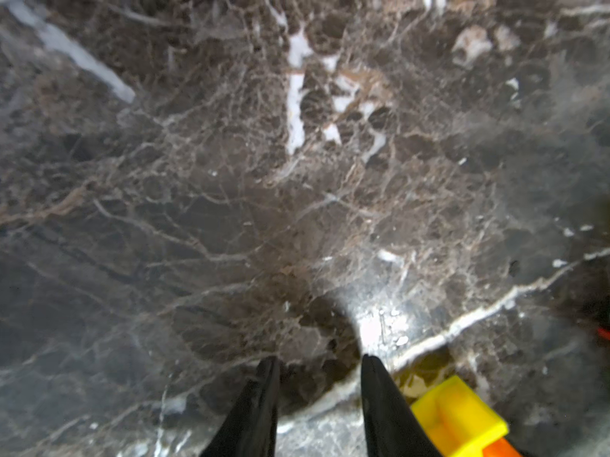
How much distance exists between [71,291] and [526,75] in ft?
0.606

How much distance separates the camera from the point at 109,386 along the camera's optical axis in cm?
9.7

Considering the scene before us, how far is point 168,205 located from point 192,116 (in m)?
0.029

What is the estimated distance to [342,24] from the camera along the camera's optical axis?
0.089 metres

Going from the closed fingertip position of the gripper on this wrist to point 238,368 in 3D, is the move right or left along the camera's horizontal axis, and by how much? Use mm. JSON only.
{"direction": "left", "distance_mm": 31}

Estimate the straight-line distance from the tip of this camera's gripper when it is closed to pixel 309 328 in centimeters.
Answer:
1.3

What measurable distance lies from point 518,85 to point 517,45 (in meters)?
0.015

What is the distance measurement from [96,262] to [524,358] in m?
0.174

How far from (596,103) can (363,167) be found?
105mm

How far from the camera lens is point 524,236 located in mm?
103

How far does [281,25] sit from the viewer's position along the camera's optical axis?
0.289ft

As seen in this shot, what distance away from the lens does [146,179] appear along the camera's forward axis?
0.296 feet

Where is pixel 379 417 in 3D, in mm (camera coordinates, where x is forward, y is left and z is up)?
(77, -22, -53)

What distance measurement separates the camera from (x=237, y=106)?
9.0cm

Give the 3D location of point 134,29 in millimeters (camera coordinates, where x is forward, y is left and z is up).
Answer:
(85, 55, 61)

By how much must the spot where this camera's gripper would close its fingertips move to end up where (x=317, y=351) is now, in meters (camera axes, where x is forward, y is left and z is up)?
(0.005, 0.001, 0.003)

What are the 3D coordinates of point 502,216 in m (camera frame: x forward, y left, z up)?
(0.102, -0.082, 0.005)

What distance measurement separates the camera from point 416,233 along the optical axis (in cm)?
10.0

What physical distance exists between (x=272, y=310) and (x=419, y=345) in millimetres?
62

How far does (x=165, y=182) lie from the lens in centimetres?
9.1

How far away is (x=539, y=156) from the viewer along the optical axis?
10.0 centimetres

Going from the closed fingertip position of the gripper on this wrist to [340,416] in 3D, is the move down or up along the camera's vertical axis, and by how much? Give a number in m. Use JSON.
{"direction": "down", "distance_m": 0.023}
